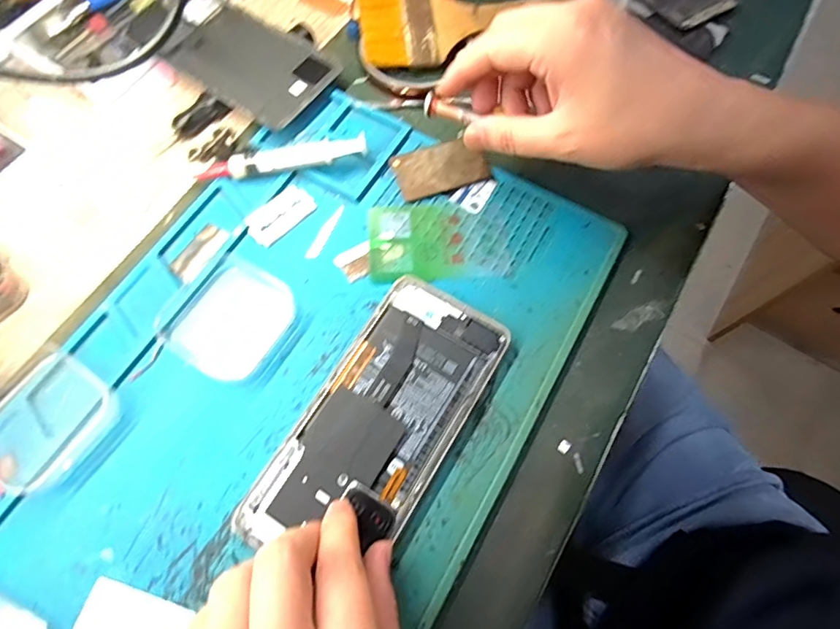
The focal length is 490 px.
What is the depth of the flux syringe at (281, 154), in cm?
32.1
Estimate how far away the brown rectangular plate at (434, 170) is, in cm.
32.6
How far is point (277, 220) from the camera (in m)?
0.314
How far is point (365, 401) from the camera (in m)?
0.258
